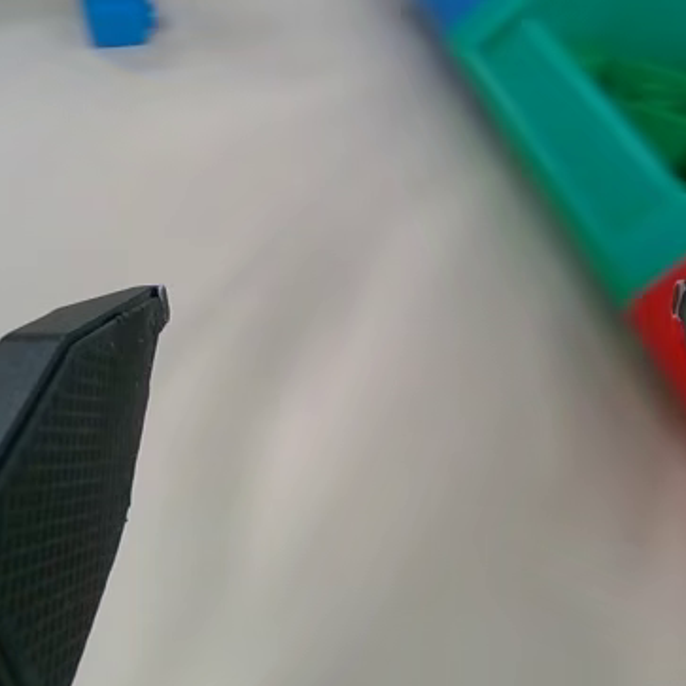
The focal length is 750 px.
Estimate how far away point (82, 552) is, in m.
0.072
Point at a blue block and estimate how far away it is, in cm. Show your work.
Location: (118, 8)
Edge pixels: (82, 7), (154, 7)
Apparent size = 154 - 82 = 72 px
True size ≈ 2.4 cm
Depth = focal length × true size / apparent size = 750 × 2.4 / 72 = 25.0 cm
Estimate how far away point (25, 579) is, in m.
0.062
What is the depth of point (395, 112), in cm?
27.8
